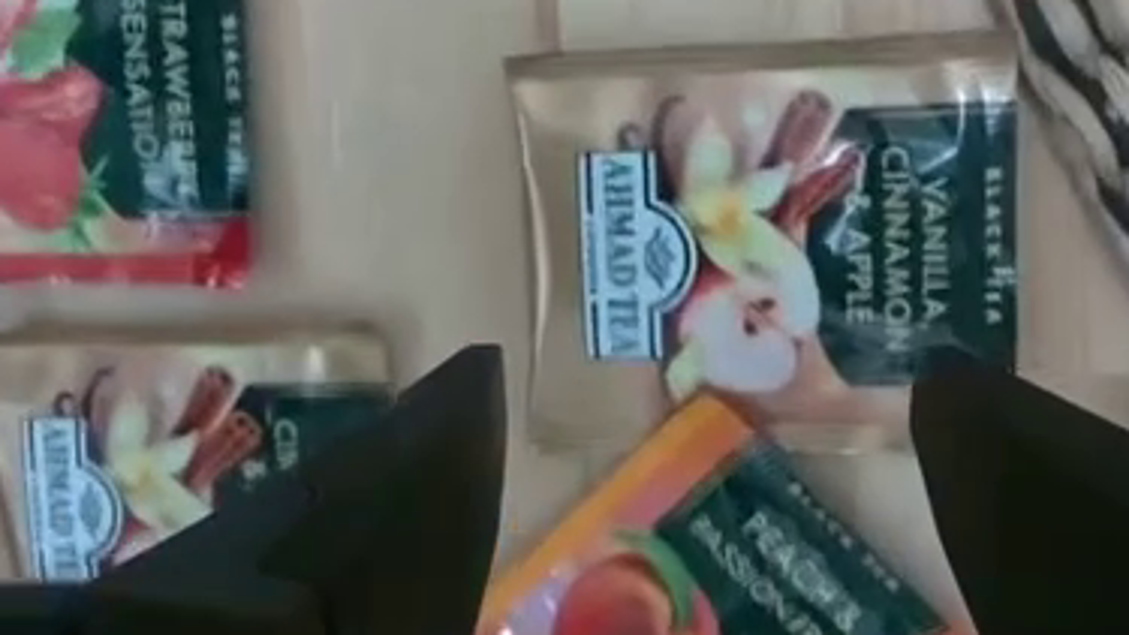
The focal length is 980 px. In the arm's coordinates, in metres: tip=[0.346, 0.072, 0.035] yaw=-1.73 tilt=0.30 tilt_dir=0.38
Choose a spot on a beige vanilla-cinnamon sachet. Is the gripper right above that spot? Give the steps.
Beige vanilla-cinnamon sachet: at (766, 236)
Where the gripper would land: (728, 297)
Gap right in the image ≈ 0.006 m
Gap up in the image ≈ 0.009 m
Image right, in the arm's axes = (cos(yaw), sin(yaw)) = (cos(-1.73), sin(-1.73)) = (-0.159, -0.987)
Image up, in the arm's axes = (-sin(yaw), cos(yaw)) = (0.987, -0.159)
Move = gap right · image right + gap up · image up = 0.006 · (-0.159, -0.987) + 0.009 · (0.987, -0.159) = (0.008, -0.007) m
Goal = tip + move = (0.346, 0.072) + (0.008, -0.007) = (0.354, 0.065) m
Distance to move = √(0.008² + (-0.007)²) = 0.011 m
Lined up (within 0.02 m)? 0.011 < 0.02, so yes
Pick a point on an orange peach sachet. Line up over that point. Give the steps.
Orange peach sachet: at (687, 603)
Where the gripper would land: (728, 297)
Gap right in the image ≈ -0.006 m
Gap up in the image ≈ -0.052 m
Image right, in the arm's axes = (cos(yaw), sin(yaw)) = (cos(-1.73), sin(-1.73)) = (-0.159, -0.987)
Image up, in the arm's axes = (-sin(yaw), cos(yaw)) = (0.987, -0.159)
Move = gap right · image right + gap up · image up = -0.006 · (-0.159, -0.987) + (-0.052) · (0.987, -0.159) = (-0.050, 0.014) m
Goal = tip + move = (0.346, 0.072) + (-0.050, 0.014) = (0.296, 0.086) m
Distance to move = √((-0.050)² + 0.014²) = 0.052 m
Lined up before the move (within 0.02 m)? 0.052 ≥ 0.02, so no
